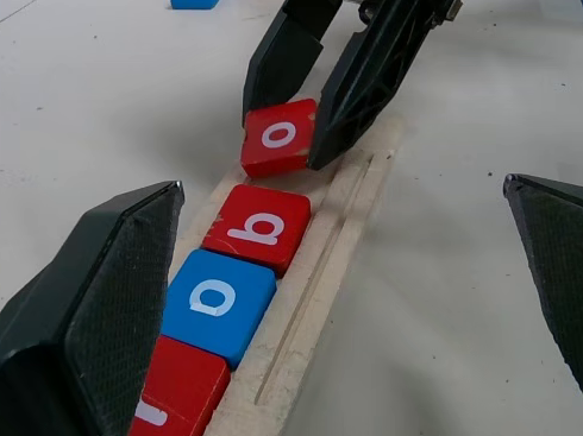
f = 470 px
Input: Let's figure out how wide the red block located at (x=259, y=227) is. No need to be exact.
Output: Roughly 3 cm
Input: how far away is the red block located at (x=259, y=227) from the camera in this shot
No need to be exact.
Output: Roughly 16 cm
